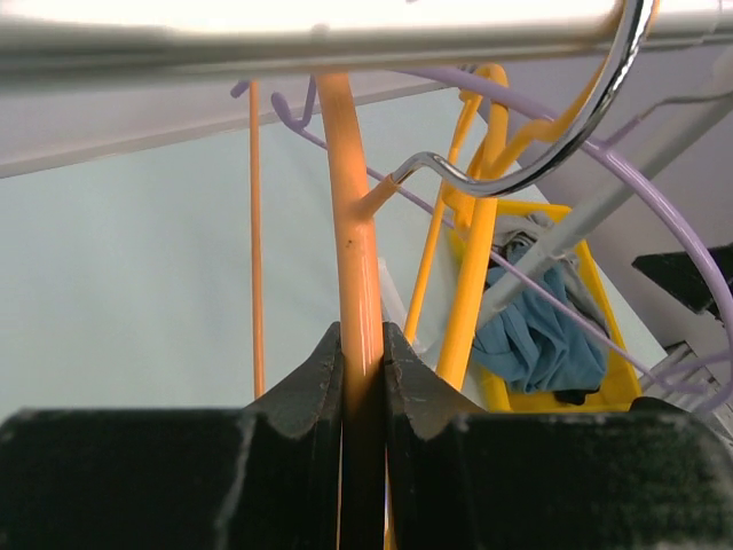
point (204, 120) z-depth	77.6 centimeters.
point (425, 92) z-depth	100.2 centimeters.
point (110, 253) distance from lens	62.9 centimeters.
point (357, 290) distance to camera	11.8 centimeters.
spatial distance point (594, 406) to point (425, 92)	72.6 centimeters.
